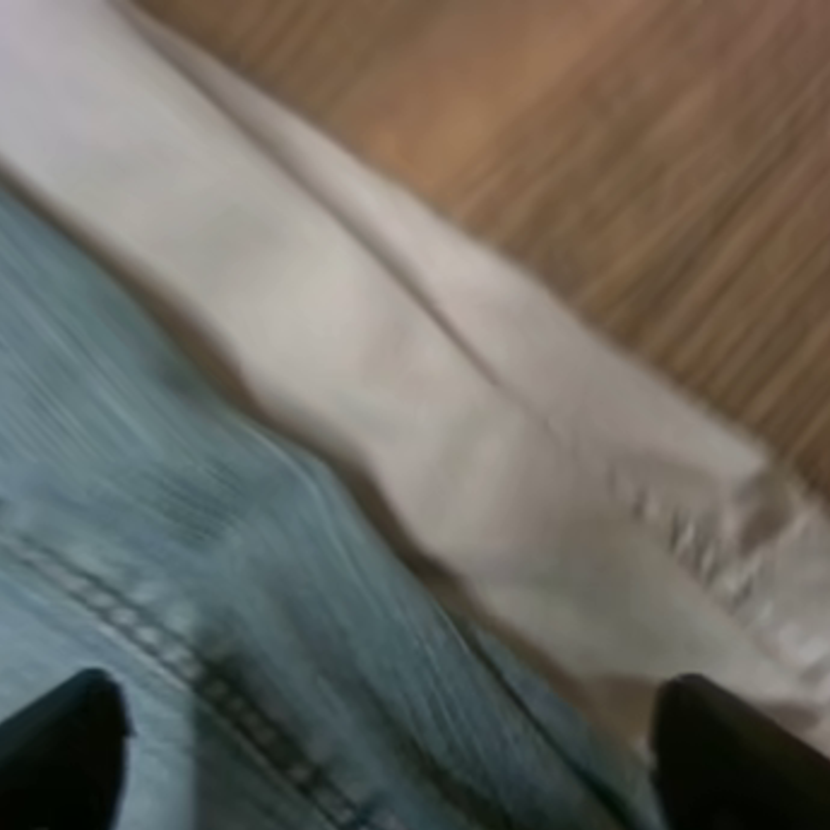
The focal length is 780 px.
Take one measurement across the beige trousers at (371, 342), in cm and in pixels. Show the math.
Physical span ≈ 4.9 cm
Edge pixels: (300, 434), (458, 231)
Span in the image = √((458 - 300)² + (434 - 231)²) = 257 px
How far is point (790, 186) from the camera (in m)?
0.145
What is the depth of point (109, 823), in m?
0.093
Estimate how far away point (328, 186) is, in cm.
14.8
